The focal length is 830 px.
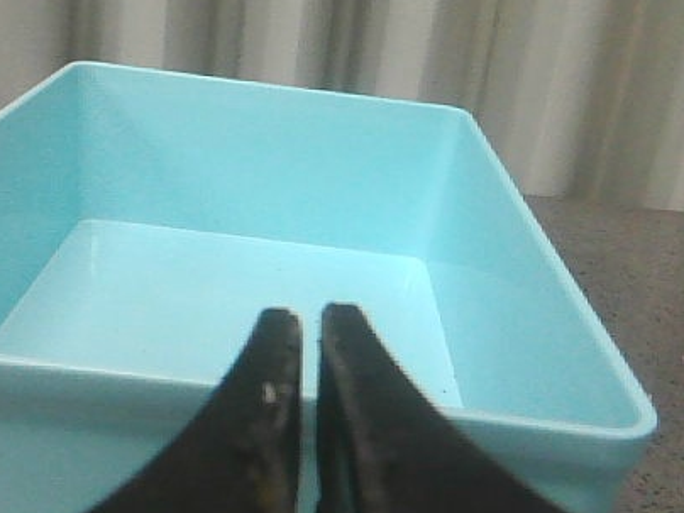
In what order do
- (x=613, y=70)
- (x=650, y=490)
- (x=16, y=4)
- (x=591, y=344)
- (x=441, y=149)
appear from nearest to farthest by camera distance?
1. (x=591, y=344)
2. (x=650, y=490)
3. (x=441, y=149)
4. (x=16, y=4)
5. (x=613, y=70)

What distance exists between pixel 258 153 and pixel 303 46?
165 millimetres

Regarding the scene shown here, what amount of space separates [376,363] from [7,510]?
177 mm

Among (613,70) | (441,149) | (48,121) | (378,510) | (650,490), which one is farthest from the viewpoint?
(613,70)

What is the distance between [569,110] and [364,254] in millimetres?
245

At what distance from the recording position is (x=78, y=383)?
0.693 feet

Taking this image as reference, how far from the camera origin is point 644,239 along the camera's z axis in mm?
659

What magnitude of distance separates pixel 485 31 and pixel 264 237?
0.900 feet

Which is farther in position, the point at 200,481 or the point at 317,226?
the point at 317,226

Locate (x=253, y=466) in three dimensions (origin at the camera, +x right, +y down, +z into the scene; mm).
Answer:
(-8, 18, 73)

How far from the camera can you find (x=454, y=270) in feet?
1.50

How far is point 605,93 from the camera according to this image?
2.248ft

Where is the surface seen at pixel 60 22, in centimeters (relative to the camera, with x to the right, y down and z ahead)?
(-22.0, -18.2, 63.1)

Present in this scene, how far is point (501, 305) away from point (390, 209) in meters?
0.17

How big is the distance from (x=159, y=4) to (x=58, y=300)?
0.922 feet

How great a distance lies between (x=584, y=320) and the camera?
275 mm

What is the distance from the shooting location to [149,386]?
0.695ft

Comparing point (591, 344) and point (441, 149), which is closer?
point (591, 344)

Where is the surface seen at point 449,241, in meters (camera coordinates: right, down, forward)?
(0.061, -0.009, 0.475)

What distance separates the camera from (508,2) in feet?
2.16

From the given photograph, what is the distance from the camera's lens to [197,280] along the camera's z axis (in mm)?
474

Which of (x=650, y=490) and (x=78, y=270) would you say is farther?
(x=78, y=270)

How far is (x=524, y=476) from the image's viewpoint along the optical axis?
226 mm
